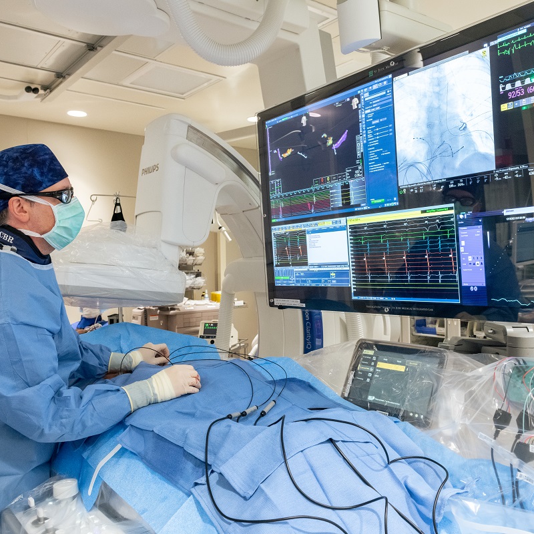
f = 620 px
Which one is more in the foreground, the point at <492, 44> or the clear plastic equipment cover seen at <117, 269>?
point at <492, 44>
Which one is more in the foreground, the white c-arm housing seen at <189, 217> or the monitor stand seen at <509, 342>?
monitor stand
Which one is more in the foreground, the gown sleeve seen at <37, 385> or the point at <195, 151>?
gown sleeve seen at <37, 385>
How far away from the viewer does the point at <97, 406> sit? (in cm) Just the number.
184.3
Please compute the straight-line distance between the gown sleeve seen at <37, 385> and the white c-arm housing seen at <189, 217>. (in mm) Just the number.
947
